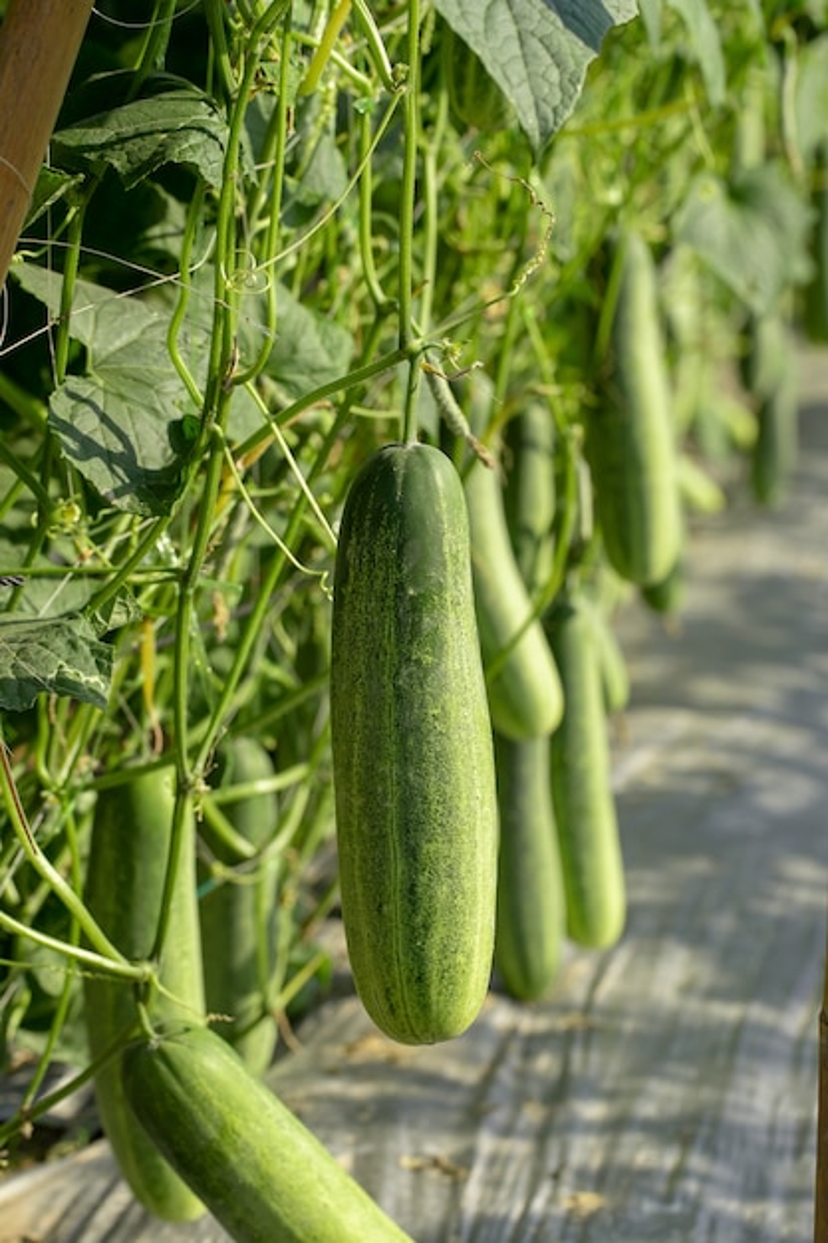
The cucumber near (414, 747): how wide?
0.052 metres
How long does the cucumber near (414, 747) measure from end to end?
0.198 metres
Judging from the image, how far is the cucumber near (414, 747) from the large green leaf near (120, 398)?
0.173 metres
